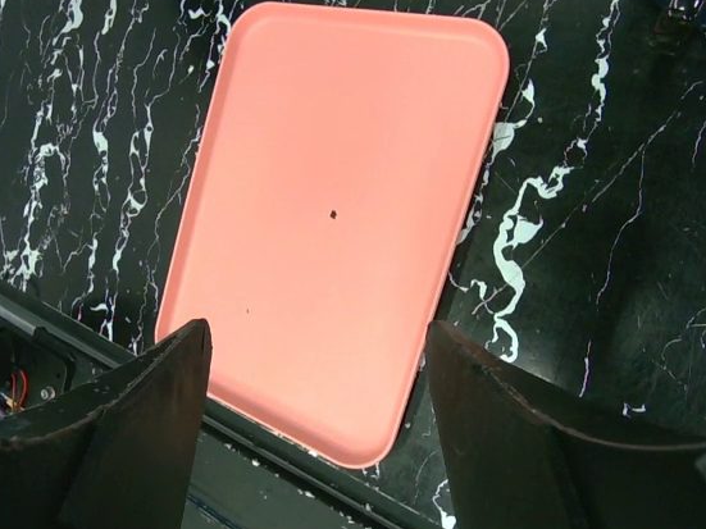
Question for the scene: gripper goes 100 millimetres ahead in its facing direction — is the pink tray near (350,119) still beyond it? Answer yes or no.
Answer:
yes
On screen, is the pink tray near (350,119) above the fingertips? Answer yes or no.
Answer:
yes
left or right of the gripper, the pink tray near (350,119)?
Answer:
right
